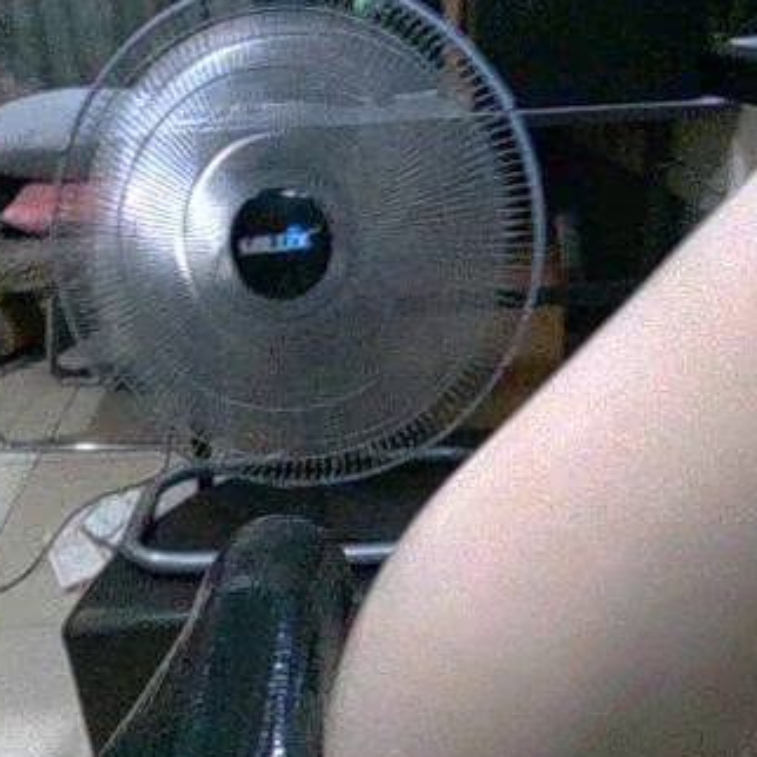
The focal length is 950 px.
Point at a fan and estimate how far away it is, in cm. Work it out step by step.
Pixel: (299, 238)
Edge pixels: (130, 41), (476, 400)
Size in pixels = √((476 - 130)² + (400 - 41)²) = 499 px
Physical size ≈ 45.0 cm
Depth = focal length × physical size / size in pixels = 950 × 45.0 / 499 = 85.7 cm
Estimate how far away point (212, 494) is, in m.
1.060
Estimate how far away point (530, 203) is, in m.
0.832
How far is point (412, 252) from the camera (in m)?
0.840
